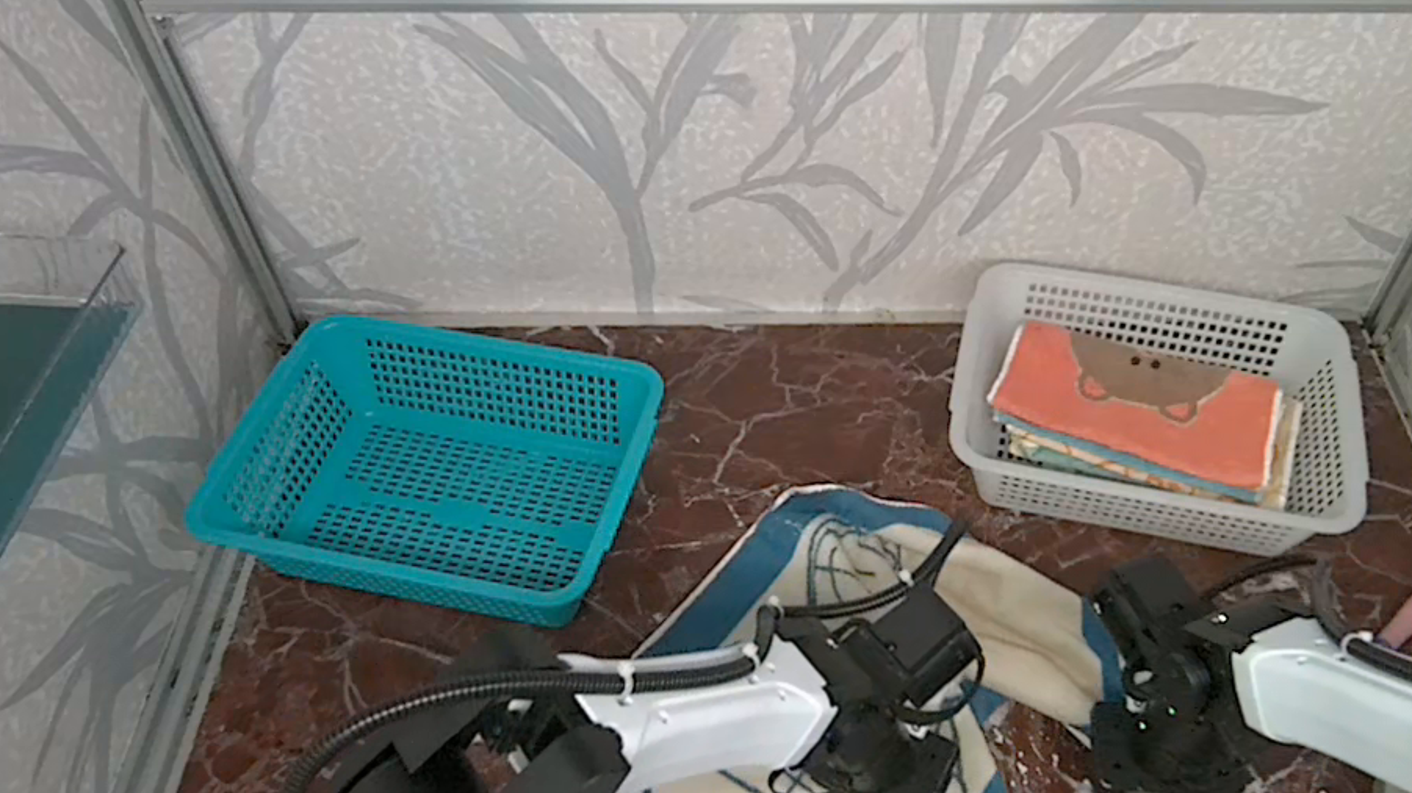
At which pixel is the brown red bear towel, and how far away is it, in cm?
(1185, 402), 110.7 cm
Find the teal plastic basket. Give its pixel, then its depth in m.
(393, 462), 1.130 m
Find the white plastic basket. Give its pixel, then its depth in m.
(1226, 423), 1.094 m
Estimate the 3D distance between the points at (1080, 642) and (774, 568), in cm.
27.6
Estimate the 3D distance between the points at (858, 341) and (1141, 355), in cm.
29.1
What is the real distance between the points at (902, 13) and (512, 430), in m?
0.54
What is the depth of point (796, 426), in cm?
116.4
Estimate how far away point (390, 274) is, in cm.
125.1
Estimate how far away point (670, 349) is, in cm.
123.0
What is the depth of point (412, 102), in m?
1.08
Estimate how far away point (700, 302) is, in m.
1.29
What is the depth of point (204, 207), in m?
1.12
